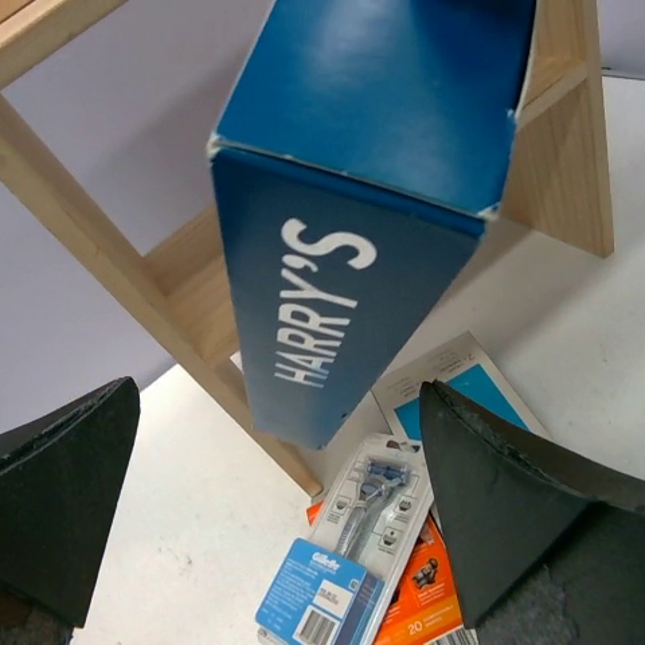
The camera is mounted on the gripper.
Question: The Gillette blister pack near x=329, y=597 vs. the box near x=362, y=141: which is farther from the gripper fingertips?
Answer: The Gillette blister pack.

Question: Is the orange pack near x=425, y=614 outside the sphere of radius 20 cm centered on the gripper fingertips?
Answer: Yes.

